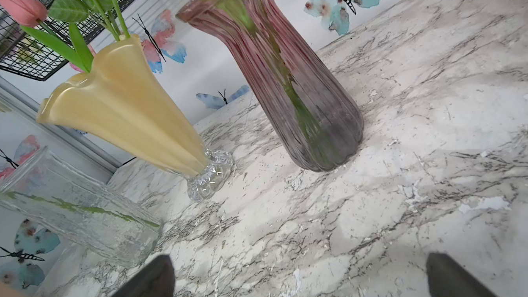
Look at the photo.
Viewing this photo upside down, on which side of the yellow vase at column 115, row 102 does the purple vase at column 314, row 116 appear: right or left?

left

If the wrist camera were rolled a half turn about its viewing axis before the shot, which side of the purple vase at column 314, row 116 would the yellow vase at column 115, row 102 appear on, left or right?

right

